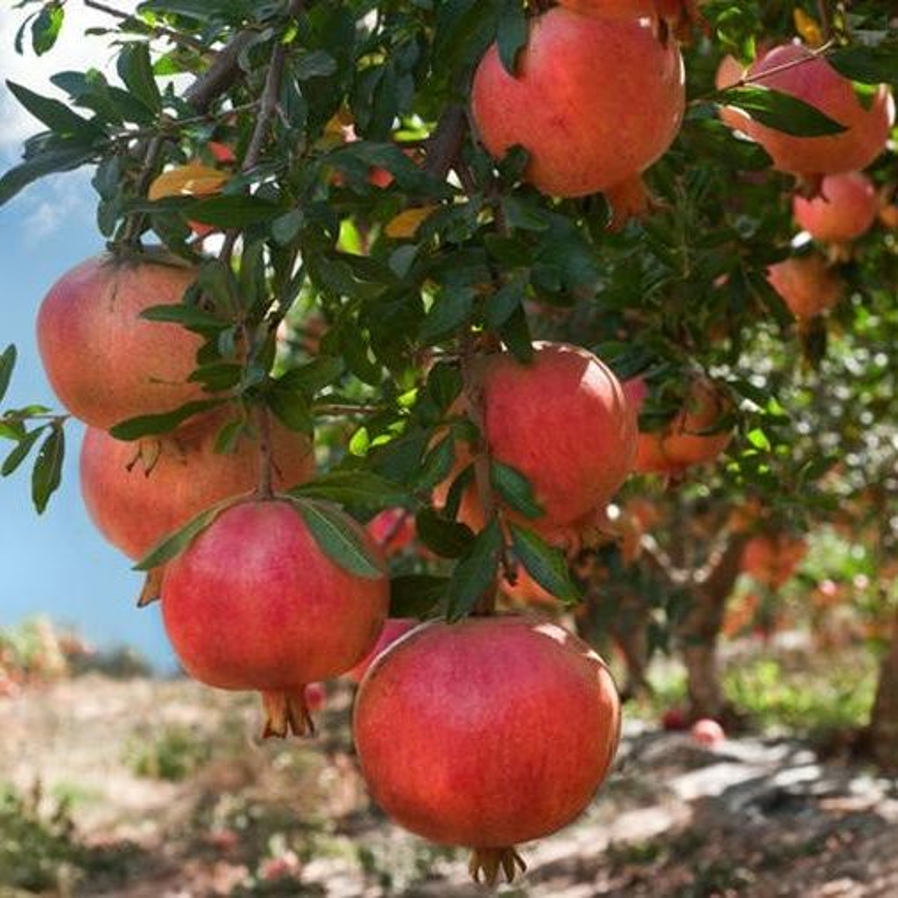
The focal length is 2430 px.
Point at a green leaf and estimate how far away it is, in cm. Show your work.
Pixel: (779, 110)
Edge pixels: (719, 91), (842, 132)
Apparent size = sqrt((842 - 719)**2 + (132 - 91)**2) = 130 px
Actual size ~ 5.6 cm
Distance = focal length * actual size / apparent size = 2430 * 5.6 / 130 = 104.7 cm
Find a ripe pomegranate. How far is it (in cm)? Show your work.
Pixel: (488, 733)
Edge pixels: (361, 755), (620, 712)
Apparent size = sqrt((620 - 361)**2 + (755 - 712)**2) = 263 px
Actual size ~ 9.2 cm
Distance = focal length * actual size / apparent size = 2430 * 9.2 / 263 = 85.0 cm
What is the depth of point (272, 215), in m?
0.912
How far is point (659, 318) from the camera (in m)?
1.370
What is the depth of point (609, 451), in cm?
93.2
